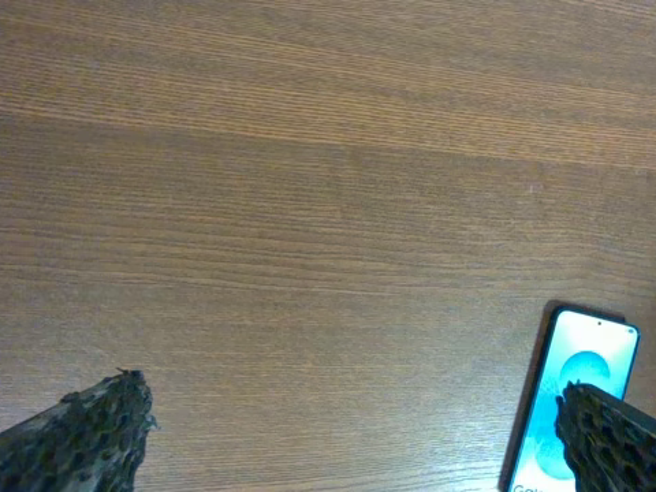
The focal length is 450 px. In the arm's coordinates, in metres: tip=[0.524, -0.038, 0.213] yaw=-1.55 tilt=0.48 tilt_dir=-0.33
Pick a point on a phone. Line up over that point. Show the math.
Phone: pixel (591, 340)
Going straight down, the gripper lands at: (305, 292)
Gap right in the image ≈ 0.220 m
Gap up in the image ≈ -0.040 m
Image right, in the arm's axes = (cos(yaw), sin(yaw)) = (cos(-1.55), sin(-1.55)) = (0.021, -1.000)
Image up, in the arm's axes = (-sin(yaw), cos(yaw)) = (1.000, 0.021)
Move = gap right * image right + gap up * image up = 0.220 * (0.021, -1.000) + (-0.040) * (1.000, 0.021) = (-0.035, -0.221) m
New position = tip + move = (0.524, -0.038) + (-0.035, -0.221) = (0.489, -0.259) m
Length of the move = sqrt((-0.035)^2 + (-0.221)^2) = 0.224 m
Lined up already (within 0.02 m)? 0.224 >= 0.02, so no
